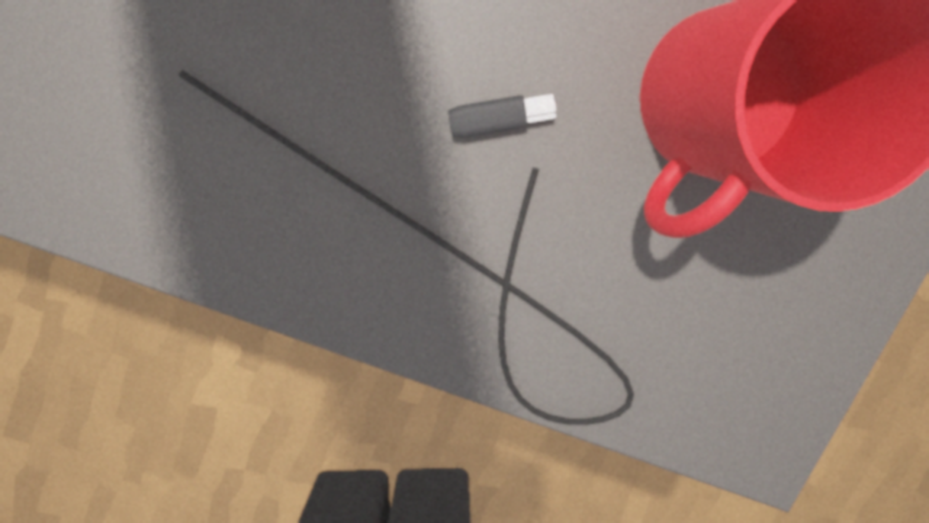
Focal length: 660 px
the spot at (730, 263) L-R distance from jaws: right 6 inches
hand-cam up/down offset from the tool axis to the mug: up 3 inches
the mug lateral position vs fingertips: right 7 inches
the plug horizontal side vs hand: right
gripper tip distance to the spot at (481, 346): 11 inches
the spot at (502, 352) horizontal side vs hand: right
